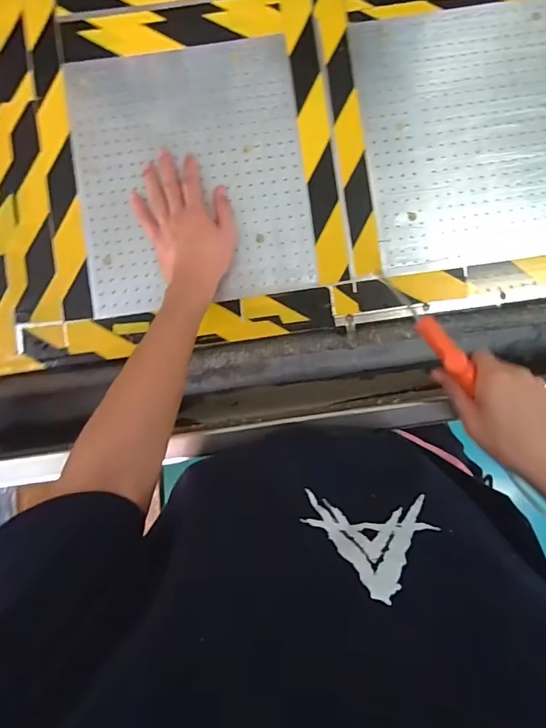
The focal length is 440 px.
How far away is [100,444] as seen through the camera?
1.345 feet

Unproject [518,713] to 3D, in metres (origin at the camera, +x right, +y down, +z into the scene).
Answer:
(0.221, 0.301, 0.429)

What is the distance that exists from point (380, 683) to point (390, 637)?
4.0 centimetres

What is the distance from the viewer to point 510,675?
17.29 inches

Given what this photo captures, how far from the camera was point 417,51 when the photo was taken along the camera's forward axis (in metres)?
0.494

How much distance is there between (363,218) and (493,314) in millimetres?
219

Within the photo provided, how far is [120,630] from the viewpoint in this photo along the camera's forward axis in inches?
12.57

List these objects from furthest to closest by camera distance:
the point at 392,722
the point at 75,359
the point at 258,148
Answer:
the point at 75,359
the point at 258,148
the point at 392,722

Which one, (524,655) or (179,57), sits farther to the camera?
(179,57)

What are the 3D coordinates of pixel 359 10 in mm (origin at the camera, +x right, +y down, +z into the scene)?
(112, -461, 496)

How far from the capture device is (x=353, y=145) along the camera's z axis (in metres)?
0.519

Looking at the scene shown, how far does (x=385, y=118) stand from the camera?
20.17 inches

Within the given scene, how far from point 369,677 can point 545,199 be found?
0.578 m

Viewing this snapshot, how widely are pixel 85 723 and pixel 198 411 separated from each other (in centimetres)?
50.2

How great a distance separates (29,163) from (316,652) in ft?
2.182

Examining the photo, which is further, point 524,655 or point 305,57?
point 305,57

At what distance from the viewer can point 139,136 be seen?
54.5 centimetres

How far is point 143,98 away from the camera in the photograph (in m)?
0.537

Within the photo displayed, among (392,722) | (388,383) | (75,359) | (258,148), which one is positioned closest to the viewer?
(392,722)

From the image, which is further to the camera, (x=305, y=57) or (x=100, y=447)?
(x=305, y=57)

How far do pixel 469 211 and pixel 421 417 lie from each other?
26.5 centimetres

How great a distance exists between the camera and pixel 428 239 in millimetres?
528

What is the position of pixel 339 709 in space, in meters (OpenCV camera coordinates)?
(0.071, 0.332, 0.497)
